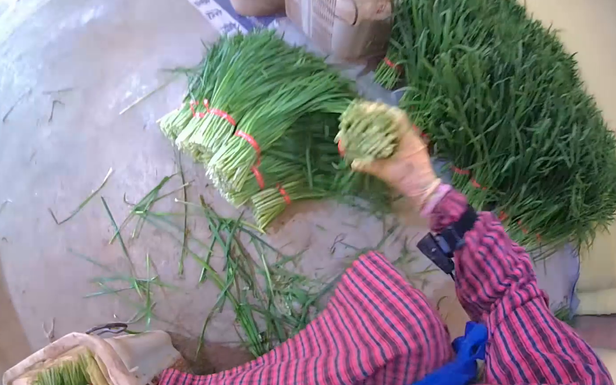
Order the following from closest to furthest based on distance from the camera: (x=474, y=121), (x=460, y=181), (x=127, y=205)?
(x=474, y=121), (x=127, y=205), (x=460, y=181)

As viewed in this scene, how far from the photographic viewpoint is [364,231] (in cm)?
76.5

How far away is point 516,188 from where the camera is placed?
0.628 m

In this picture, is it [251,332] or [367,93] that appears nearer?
[251,332]

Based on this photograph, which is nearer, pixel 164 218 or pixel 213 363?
pixel 213 363

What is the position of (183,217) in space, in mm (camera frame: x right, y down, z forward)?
(-353, 68, 716)

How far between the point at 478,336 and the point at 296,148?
0.574 meters

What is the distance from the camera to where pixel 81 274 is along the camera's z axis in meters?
0.676

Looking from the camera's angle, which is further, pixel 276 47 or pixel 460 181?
pixel 460 181

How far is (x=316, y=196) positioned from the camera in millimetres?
745

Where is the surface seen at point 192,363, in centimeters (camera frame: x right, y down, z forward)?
(-30.5, 46.9, 58.8)

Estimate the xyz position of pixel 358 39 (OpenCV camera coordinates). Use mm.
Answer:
(188, -525, 827)

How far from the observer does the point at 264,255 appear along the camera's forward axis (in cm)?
70.2

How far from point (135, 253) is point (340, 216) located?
2.024 feet

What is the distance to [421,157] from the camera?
37.1 cm

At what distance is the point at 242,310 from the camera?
25.66 inches

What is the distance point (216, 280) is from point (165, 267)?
16.0cm

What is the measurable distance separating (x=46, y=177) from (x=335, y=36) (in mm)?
1205

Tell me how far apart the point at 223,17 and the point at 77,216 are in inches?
39.48

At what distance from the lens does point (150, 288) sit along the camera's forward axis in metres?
0.654

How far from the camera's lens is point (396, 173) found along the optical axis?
36.9 centimetres

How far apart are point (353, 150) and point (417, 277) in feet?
1.802

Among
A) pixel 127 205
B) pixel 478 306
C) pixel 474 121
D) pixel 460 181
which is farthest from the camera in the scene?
pixel 460 181
